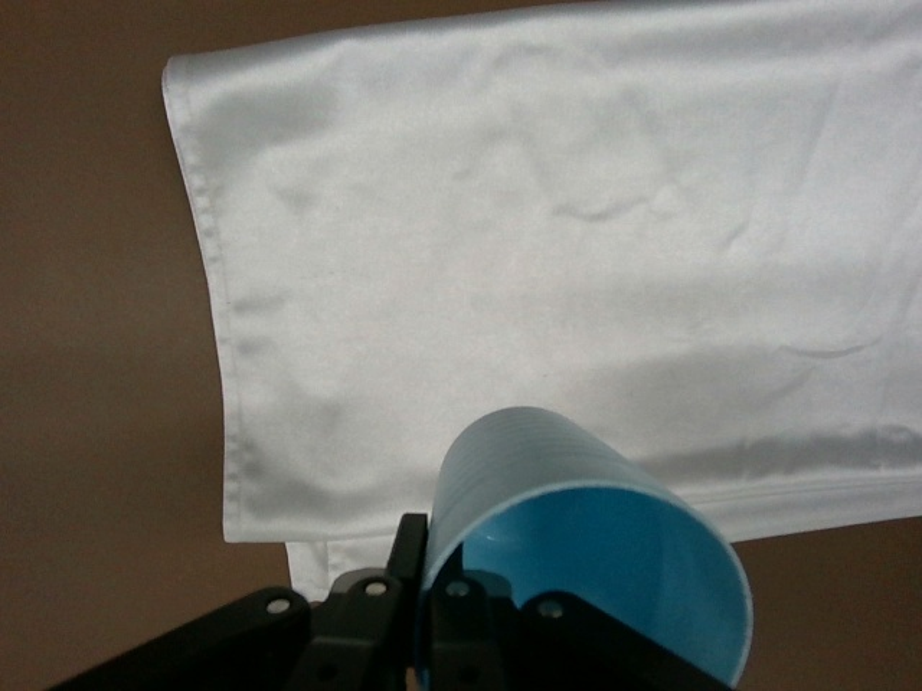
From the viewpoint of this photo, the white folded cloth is 14.3 in away.
